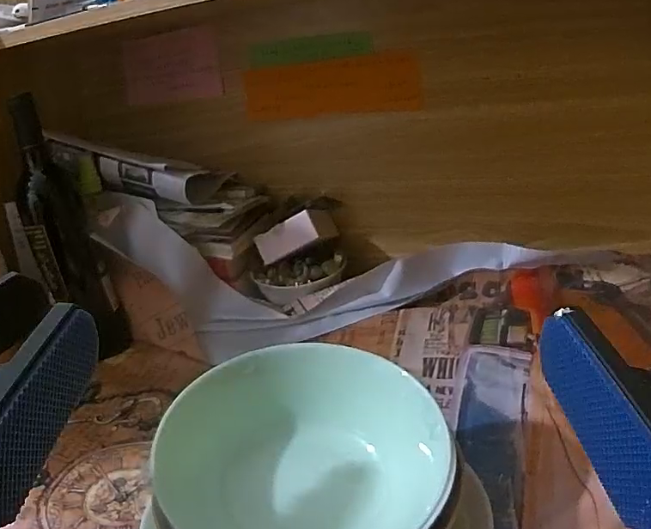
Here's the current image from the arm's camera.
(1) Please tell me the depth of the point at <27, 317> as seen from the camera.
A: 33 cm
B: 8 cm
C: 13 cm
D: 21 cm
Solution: C
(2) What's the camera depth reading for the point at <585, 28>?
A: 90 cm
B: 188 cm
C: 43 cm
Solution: C
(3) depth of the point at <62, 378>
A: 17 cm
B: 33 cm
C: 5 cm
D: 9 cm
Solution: D
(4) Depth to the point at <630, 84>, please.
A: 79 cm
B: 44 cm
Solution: B
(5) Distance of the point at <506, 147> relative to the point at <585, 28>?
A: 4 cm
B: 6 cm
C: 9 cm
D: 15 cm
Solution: D
